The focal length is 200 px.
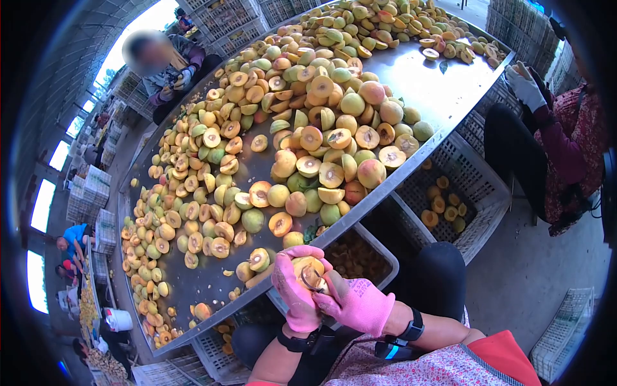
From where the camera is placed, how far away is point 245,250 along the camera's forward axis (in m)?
0.499

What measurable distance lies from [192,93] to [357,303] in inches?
46.38

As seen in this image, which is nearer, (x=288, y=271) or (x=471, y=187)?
(x=288, y=271)

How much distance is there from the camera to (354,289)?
0.887 feet

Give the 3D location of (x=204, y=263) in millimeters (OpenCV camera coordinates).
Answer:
(-349, 202, 528)

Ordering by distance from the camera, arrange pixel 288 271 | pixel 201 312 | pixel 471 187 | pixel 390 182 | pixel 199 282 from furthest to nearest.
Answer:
1. pixel 471 187
2. pixel 199 282
3. pixel 201 312
4. pixel 390 182
5. pixel 288 271

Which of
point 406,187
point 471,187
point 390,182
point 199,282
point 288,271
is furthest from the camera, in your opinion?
point 406,187

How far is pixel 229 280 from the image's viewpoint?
477 mm

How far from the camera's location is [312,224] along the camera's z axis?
46.0 centimetres

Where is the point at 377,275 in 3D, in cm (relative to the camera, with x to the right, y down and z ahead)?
(21.8, 26.9, 64.0)

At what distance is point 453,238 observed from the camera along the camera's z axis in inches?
26.43

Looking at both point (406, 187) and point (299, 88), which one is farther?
point (406, 187)

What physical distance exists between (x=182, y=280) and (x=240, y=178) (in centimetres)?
41.4

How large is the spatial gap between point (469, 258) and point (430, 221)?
10.70 inches

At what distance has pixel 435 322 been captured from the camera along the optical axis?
0.829 feet

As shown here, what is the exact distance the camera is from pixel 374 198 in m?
0.386

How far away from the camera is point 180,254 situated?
556 millimetres

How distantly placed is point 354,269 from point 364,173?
1.320 feet

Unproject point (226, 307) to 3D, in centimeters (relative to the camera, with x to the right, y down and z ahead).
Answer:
(-22.3, 27.2, 40.5)

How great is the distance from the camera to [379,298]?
27.3 centimetres

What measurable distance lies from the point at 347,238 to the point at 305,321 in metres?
0.481

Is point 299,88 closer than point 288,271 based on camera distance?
No

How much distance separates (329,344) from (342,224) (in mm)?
245
